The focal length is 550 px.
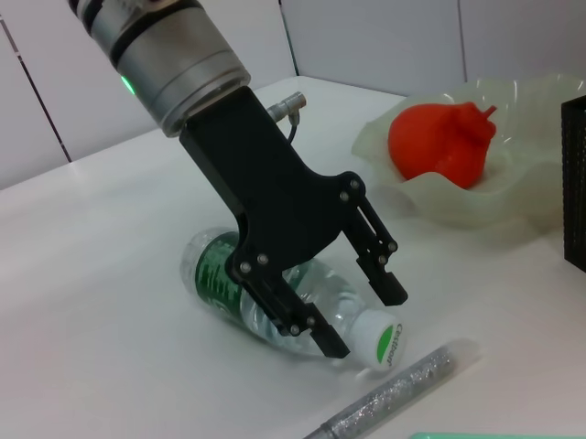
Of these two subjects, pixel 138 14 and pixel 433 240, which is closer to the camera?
pixel 138 14

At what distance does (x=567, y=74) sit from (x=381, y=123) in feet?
0.562

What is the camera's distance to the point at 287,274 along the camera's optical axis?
0.337 metres

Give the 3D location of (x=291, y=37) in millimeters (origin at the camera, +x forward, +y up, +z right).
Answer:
(928, 307, -13)

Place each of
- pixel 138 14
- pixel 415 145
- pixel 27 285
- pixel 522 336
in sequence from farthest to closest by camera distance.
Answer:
pixel 27 285
pixel 415 145
pixel 522 336
pixel 138 14

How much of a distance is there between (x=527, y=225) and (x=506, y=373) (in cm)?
15.1

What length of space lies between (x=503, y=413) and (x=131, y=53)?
0.824 feet

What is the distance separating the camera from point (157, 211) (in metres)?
0.601

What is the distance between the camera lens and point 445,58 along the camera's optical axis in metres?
0.634

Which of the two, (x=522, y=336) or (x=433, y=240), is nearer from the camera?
(x=522, y=336)

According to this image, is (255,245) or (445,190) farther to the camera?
(445,190)

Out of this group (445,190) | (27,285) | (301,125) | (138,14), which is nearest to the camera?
(138,14)

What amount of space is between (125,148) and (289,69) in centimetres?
31.5

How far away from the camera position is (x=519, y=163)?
0.497m

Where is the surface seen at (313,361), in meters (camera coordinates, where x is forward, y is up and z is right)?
(0.345, -0.088, 0.009)

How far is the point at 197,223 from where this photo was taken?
0.553m

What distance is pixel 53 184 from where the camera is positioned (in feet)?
2.501

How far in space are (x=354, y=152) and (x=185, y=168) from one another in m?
0.284

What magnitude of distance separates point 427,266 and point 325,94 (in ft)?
1.582

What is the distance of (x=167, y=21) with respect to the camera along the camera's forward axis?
253mm

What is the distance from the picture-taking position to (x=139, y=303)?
0.452 meters

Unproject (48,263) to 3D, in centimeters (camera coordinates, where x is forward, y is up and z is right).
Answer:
(55.3, -4.3, -24.8)

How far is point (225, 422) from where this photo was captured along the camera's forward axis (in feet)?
1.047
